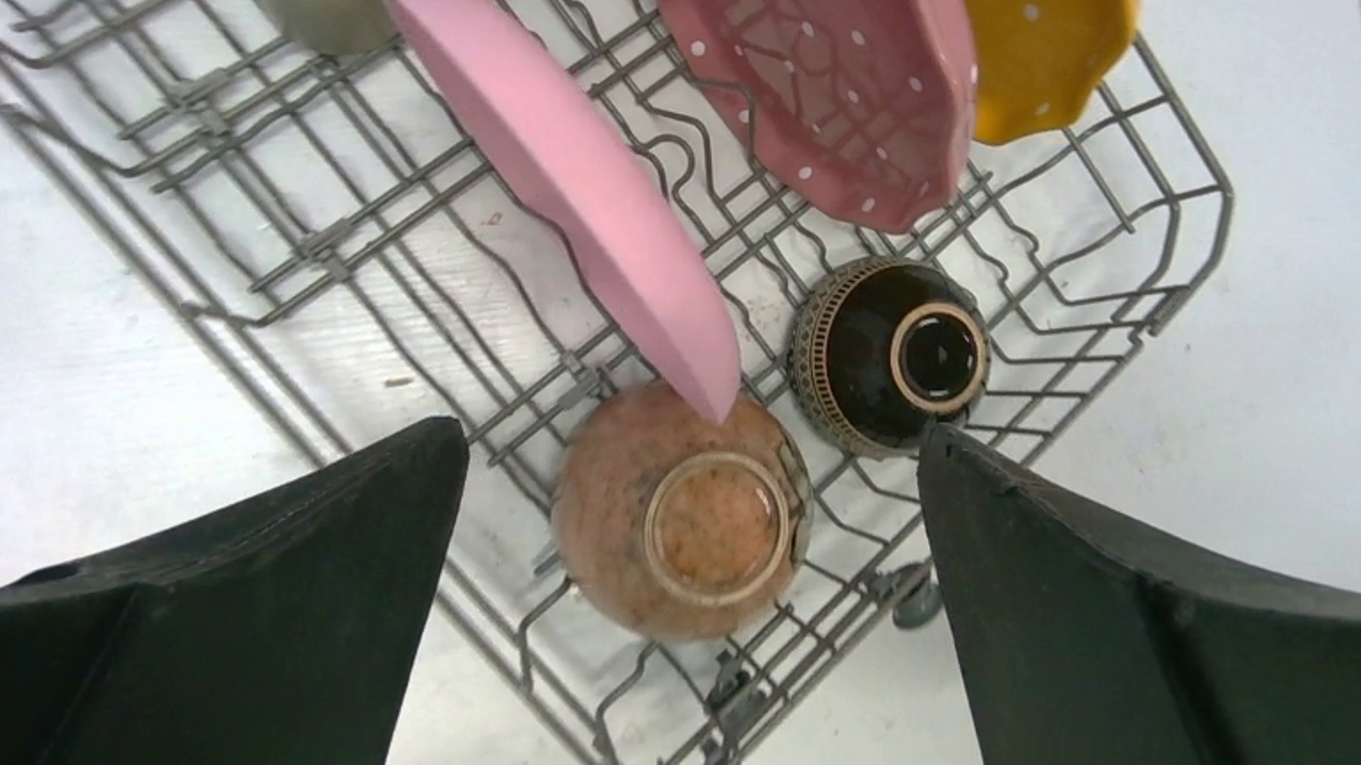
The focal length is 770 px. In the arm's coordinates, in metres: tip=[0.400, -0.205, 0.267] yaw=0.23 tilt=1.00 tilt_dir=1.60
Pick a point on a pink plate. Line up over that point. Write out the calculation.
Pink plate: at (556, 148)
Where the gripper would land: (558, 420)
Offset right in the picture ≈ -0.021 m
Offset up in the picture ≈ 0.075 m
Picture right, in the arm's axes = (cos(yaw), sin(yaw)) = (cos(0.23), sin(0.23)) = (0.974, 0.228)
Picture up, in the arm's axes = (-sin(yaw), cos(yaw)) = (-0.228, 0.974)
Move = offset right · picture right + offset up · picture up = -0.021 · (0.974, 0.228) + 0.075 · (-0.228, 0.974) = (-0.038, 0.068) m
New position = tip + move = (0.400, -0.205) + (-0.038, 0.068) = (0.362, -0.137) m
Distance to move = √((-0.038)² + 0.068²) = 0.078 m
Already lined up (within 0.02 m)? 0.078 ≥ 0.02, so no
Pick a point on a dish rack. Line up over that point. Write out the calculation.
Dish rack: at (274, 171)
Where the gripper would land: (558, 420)
Offset right in the picture ≈ -0.135 m
Offset up in the picture ≈ 0.115 m
Picture right, in the arm's axes = (cos(yaw), sin(yaw)) = (cos(0.23), sin(0.23)) = (0.974, 0.228)
Picture up, in the arm's axes = (-sin(yaw), cos(yaw)) = (-0.228, 0.974)
Move = offset right · picture right + offset up · picture up = -0.135 · (0.974, 0.228) + 0.115 · (-0.228, 0.974) = (-0.158, 0.081) m
New position = tip + move = (0.400, -0.205) + (-0.158, 0.081) = (0.242, -0.124) m
Distance to move = √((-0.158)² + 0.081²) = 0.178 m
Already lined up (within 0.02 m)? 0.178 ≥ 0.02, so no
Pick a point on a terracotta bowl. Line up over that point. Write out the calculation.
Terracotta bowl: at (680, 499)
Where the gripper would land: (558, 420)
Offset right in the picture ≈ 0.045 m
Offset up in the picture ≈ -0.032 m
Picture right, in the arm's axes = (cos(yaw), sin(yaw)) = (cos(0.23), sin(0.23)) = (0.974, 0.228)
Picture up, in the arm's axes = (-sin(yaw), cos(yaw)) = (-0.228, 0.974)
Move = offset right · picture right + offset up · picture up = 0.045 · (0.974, 0.228) + (-0.032) · (-0.228, 0.974) = (0.051, -0.021) m
New position = tip + move = (0.400, -0.205) + (0.051, -0.021) = (0.451, -0.226) m
Distance to move = √(0.051² + (-0.021)²) = 0.055 m
Already lined up (within 0.02 m)? 0.055 ≥ 0.02, so no
